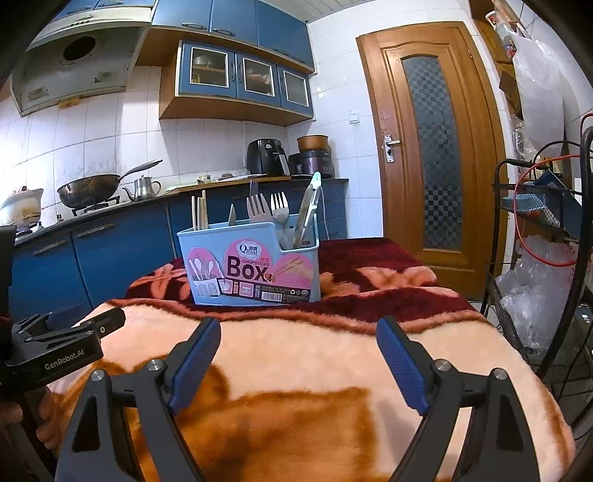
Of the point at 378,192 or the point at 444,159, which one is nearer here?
the point at 444,159

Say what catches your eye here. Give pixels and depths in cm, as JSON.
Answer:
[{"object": "blue utensil box", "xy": [249, 263], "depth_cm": 27.6}]

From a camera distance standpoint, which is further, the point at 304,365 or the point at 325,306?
the point at 325,306

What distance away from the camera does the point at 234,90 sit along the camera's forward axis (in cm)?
100.6

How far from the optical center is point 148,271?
0.688m

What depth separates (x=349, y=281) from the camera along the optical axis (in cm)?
33.7

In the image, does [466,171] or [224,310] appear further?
[466,171]

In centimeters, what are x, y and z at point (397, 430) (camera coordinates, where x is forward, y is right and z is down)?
(9.9, 6.1, 10.6)

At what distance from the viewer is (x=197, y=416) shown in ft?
0.400

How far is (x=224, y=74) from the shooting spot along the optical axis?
935 mm

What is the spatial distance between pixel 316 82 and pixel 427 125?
0.959m

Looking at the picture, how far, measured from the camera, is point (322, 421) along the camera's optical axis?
118 mm

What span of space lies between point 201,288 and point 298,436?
0.243 metres

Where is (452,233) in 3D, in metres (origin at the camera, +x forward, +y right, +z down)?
(1.158, 0.953, -0.148)

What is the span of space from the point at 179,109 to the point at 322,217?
3.643 ft

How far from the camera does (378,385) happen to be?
0.141 meters

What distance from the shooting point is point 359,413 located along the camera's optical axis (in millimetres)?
120

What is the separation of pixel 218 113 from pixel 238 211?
2.582 ft
